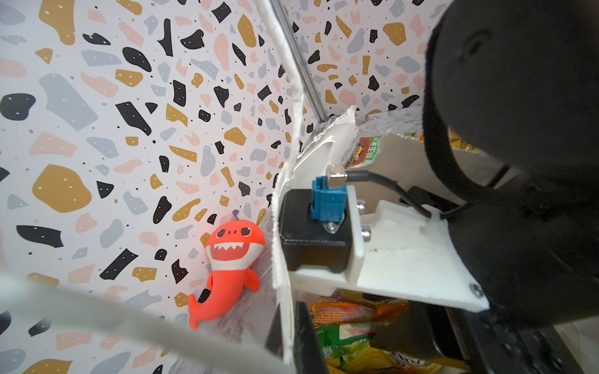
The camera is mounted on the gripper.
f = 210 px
Q1. Camera-to-surface at (240, 207) range?
A) 55.5 centimetres
B) 29.2 centimetres
A1. A)

Q2. farther from camera: the surface at (56, 83) or the surface at (488, 261)?
A) the surface at (488, 261)
B) the surface at (56, 83)
A2. B)

Q3. Is the surface at (167, 222) less than 30 centimetres away from where the picture was taken?
A) Yes
B) No
A3. B)

